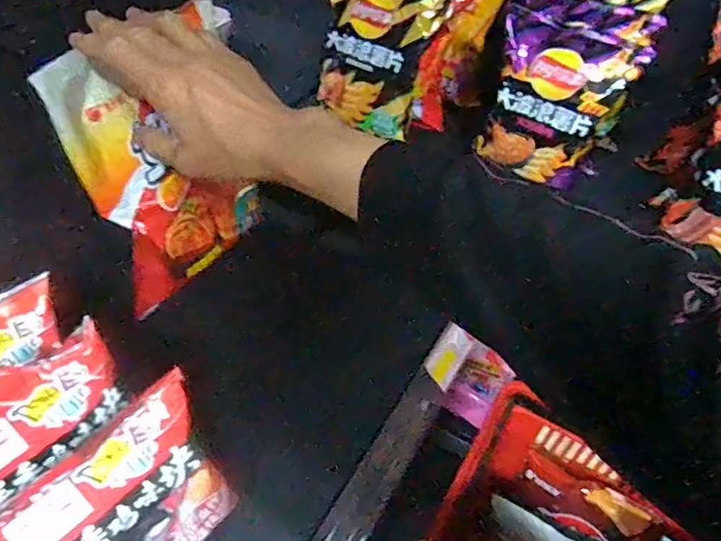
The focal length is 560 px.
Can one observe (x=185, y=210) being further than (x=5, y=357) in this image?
Yes

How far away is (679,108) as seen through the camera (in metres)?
0.65

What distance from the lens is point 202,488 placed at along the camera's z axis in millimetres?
378

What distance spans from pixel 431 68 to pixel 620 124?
0.27 metres

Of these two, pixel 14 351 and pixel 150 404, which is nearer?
pixel 150 404

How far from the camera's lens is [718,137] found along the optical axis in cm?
60.3

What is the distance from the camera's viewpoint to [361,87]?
2.394 feet

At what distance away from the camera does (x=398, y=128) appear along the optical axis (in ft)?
2.48

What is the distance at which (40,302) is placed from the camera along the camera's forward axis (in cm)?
39.9

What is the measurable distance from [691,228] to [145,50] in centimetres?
58.2

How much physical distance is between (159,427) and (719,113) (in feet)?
2.03

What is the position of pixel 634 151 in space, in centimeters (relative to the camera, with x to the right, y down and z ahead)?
(37.7, -16.3, 77.3)

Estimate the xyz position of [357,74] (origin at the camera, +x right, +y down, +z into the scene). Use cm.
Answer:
(-0.4, -25.1, 72.6)

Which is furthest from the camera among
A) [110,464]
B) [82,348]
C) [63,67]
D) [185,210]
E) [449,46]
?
[449,46]

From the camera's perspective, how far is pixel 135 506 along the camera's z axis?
332 mm

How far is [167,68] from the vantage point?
0.37m

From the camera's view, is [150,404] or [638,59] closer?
[150,404]

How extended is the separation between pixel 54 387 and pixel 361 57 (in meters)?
0.54

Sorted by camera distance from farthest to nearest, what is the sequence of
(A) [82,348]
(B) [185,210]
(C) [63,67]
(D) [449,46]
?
(D) [449,46] → (B) [185,210] → (C) [63,67] → (A) [82,348]

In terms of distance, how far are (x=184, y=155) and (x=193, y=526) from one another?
25.9 centimetres

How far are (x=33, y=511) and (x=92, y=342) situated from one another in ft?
0.34

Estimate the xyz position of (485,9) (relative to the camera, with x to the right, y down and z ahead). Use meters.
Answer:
(0.172, -0.359, 0.783)

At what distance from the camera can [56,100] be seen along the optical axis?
1.431 feet
